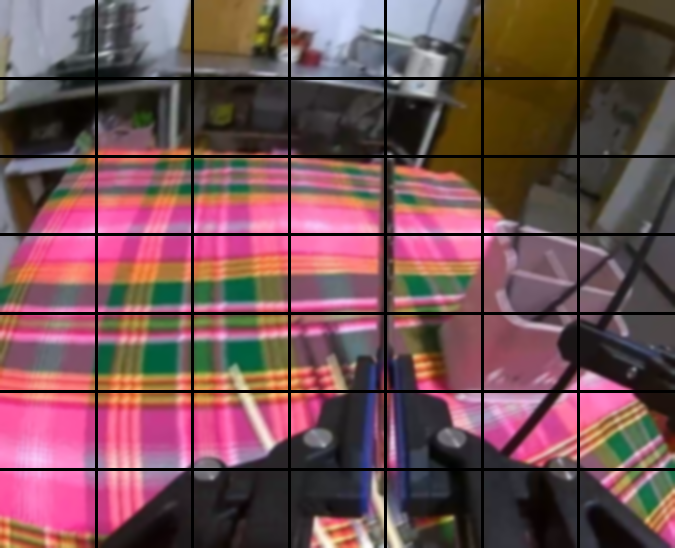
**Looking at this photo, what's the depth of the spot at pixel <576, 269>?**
31 centimeters

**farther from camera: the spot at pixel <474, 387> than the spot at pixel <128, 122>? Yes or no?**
No

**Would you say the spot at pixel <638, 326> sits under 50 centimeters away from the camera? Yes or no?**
No

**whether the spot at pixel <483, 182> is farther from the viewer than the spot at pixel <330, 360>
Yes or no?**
Yes

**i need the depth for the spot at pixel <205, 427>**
25 centimeters

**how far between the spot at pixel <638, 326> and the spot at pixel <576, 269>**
93 centimeters

